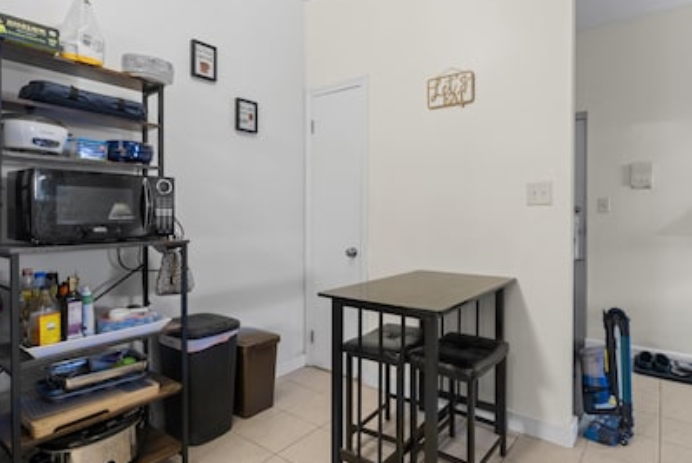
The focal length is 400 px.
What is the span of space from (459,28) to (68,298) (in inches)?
91.4

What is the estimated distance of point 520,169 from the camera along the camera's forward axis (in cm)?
208

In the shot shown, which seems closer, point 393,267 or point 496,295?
point 496,295

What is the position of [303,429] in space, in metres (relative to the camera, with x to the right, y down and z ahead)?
(-0.20, 1.06, 2.33)

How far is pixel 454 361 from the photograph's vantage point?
1.69m

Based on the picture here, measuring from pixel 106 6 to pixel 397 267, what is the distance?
212 cm

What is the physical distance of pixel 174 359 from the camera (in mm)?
2224

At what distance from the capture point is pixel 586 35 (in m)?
3.19

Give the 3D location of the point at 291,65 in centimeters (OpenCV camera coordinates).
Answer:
(-38, -125, 302)

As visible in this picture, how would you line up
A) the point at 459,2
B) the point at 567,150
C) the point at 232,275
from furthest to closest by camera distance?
the point at 232,275
the point at 459,2
the point at 567,150

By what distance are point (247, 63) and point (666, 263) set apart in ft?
11.3

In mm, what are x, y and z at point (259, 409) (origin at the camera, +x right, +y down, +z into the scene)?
(-473, 1039, 2553)

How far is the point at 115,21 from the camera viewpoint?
216cm

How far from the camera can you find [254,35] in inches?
109

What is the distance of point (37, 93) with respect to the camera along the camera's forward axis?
5.66 feet

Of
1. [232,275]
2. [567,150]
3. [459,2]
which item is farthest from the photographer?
[232,275]

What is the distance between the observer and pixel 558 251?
196 centimetres

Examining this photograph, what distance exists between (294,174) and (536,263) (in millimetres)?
1827

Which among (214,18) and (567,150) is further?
(214,18)

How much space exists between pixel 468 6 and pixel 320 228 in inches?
71.0

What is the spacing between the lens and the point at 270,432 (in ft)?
7.65

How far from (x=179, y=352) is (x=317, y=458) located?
0.85 metres

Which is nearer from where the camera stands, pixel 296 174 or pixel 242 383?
pixel 242 383
